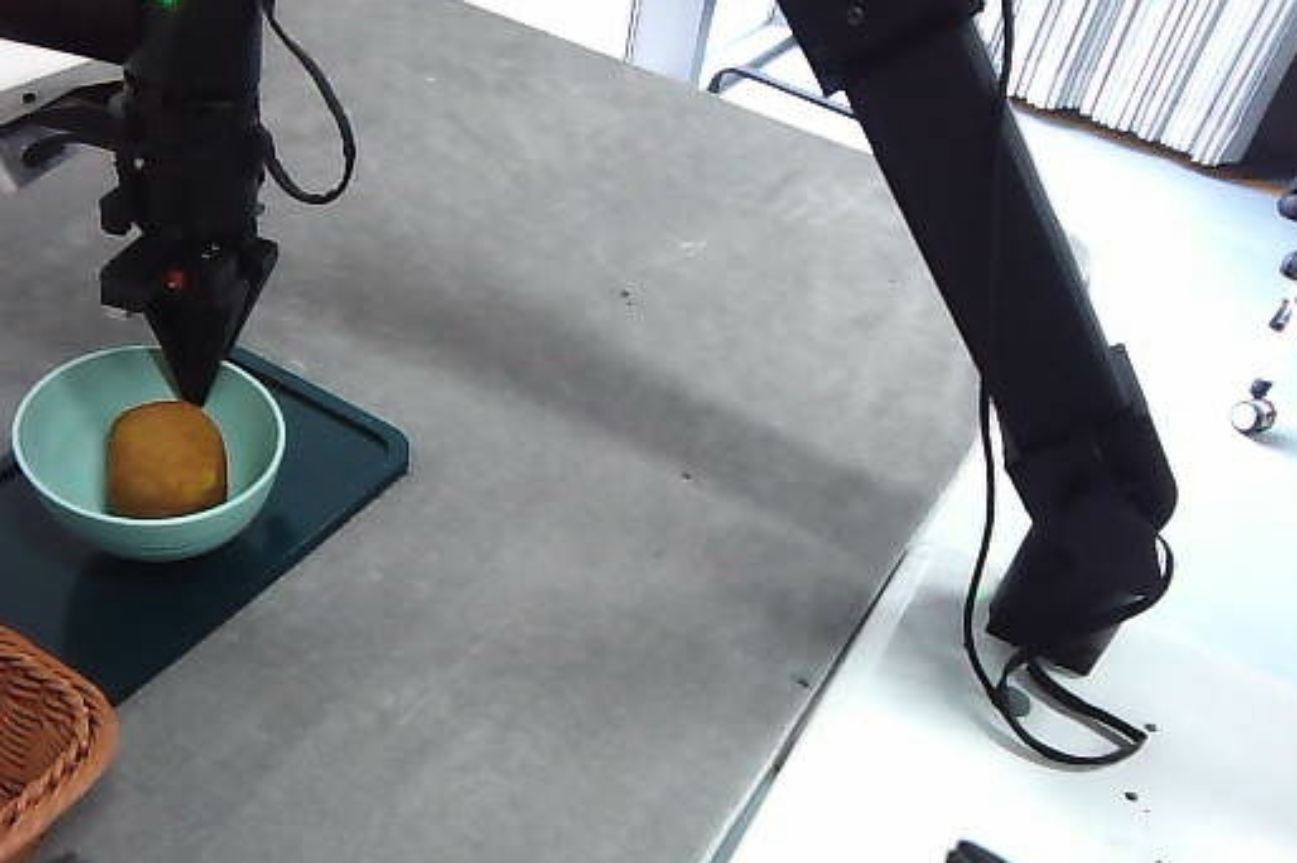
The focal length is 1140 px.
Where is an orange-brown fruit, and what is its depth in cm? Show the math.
Location: (167, 463)
Edges: (107, 460), (225, 460)
Size in pixels = 225 - 107 = 118 px
True size ≈ 5.4 cm
Depth = focal length × true size / size in pixels = 1140 × 5.4 / 118 = 52.2 cm
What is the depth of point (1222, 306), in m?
2.39
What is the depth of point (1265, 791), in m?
0.54
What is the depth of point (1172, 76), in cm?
278.4
